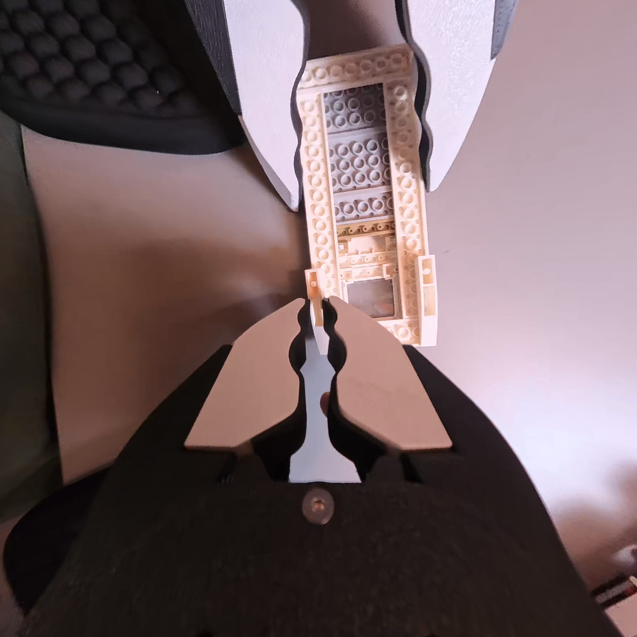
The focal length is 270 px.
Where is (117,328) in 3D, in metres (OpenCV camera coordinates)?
(-0.135, 0.007, 0.180)

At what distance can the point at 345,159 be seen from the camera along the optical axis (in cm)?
15.0

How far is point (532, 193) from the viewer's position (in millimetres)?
153

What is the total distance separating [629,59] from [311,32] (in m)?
0.17

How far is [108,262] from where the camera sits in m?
0.18

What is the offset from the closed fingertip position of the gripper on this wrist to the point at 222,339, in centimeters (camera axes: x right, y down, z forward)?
(-6.2, 2.2, 3.0)

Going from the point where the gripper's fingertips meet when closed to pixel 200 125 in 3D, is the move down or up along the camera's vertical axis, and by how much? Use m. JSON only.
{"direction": "up", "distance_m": 0.100}

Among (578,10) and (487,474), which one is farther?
(578,10)

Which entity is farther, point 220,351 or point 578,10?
point 578,10

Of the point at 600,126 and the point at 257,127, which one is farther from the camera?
the point at 600,126

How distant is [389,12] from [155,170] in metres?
0.17

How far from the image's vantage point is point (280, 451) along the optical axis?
2.80 inches

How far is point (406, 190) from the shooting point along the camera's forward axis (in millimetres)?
145

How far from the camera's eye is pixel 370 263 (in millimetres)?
156

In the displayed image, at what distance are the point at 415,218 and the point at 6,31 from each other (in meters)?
0.26

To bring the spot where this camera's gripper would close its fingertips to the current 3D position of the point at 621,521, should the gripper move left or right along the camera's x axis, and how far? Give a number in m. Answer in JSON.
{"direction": "right", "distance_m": 0.181}

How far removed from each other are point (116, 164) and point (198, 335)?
122 millimetres

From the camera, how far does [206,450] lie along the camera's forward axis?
0.06 metres

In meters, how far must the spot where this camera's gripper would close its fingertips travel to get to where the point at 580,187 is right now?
0.16

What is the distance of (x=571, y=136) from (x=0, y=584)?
1.710ft

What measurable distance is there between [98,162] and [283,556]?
0.23 metres

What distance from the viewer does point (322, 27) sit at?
0.514 feet

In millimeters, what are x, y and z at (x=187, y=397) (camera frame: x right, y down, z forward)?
(-37, 22, 76)

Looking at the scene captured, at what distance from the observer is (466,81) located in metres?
0.10

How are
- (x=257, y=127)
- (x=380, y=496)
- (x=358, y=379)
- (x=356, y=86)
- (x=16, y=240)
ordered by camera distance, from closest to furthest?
1. (x=380, y=496)
2. (x=358, y=379)
3. (x=257, y=127)
4. (x=356, y=86)
5. (x=16, y=240)

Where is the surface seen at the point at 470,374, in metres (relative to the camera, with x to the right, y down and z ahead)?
(0.092, 0.034, 0.162)

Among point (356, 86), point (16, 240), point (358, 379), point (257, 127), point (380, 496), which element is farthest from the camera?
point (16, 240)
